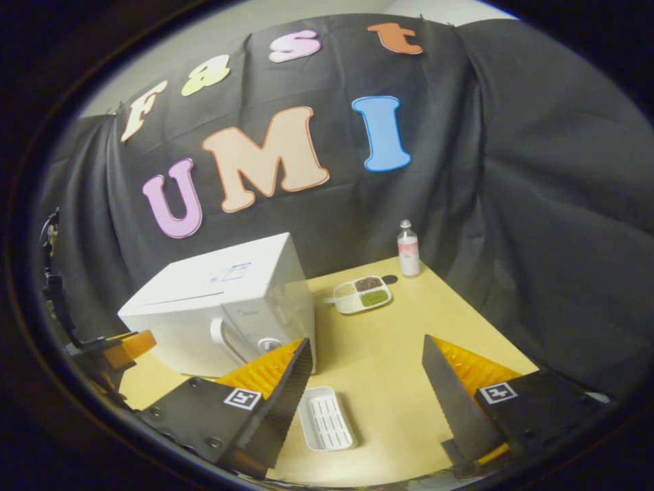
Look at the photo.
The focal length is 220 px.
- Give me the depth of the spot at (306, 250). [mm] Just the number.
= 762
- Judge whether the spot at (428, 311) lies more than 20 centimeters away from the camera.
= Yes.
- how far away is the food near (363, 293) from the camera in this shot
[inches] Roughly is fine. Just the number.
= 24
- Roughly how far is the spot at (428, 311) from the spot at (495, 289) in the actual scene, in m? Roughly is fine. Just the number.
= 0.54
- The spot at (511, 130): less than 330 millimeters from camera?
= No.
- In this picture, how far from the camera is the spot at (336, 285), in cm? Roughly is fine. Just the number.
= 73
